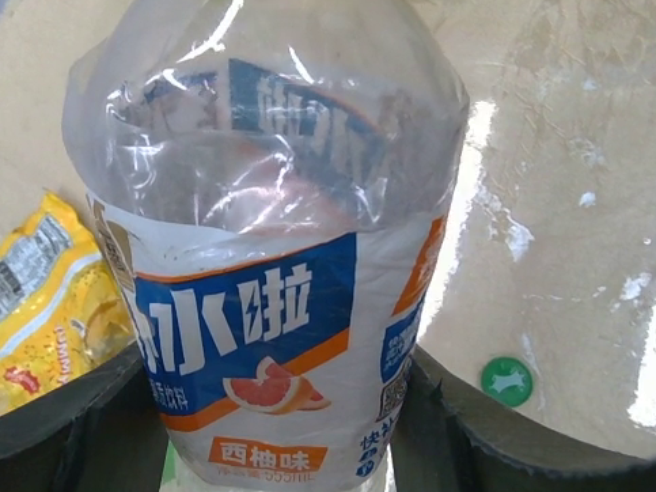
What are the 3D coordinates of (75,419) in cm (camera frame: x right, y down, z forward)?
(-4.0, 2.8, 8.2)

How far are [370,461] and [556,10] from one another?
14.05 inches

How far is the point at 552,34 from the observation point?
0.36 metres

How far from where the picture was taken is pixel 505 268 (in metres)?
0.34

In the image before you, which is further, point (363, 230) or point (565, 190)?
point (565, 190)

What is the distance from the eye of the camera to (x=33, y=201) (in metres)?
0.48

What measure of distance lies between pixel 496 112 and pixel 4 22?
514 mm

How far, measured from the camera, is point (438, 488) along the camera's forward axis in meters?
0.08

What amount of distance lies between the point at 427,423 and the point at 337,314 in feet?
0.09

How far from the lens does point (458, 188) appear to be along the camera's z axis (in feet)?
1.18

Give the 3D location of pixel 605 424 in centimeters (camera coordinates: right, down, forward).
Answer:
(15.8, 10.2, 30.3)

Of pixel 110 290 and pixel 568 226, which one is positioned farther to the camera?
pixel 110 290

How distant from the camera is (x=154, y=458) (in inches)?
4.54

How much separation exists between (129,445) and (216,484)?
0.03 m

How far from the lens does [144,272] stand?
0.08 metres

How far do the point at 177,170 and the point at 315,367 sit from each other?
0.132 ft

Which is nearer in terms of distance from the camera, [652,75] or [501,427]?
[501,427]

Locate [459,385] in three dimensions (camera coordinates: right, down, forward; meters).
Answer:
(0.025, 0.027, 0.102)

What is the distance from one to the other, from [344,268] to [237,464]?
0.06m

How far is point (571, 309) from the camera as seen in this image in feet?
1.06

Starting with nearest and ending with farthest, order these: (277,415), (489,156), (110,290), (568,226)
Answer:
(277,415), (568,226), (489,156), (110,290)

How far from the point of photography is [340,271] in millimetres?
79

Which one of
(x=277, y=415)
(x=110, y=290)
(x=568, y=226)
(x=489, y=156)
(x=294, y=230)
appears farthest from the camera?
(x=110, y=290)
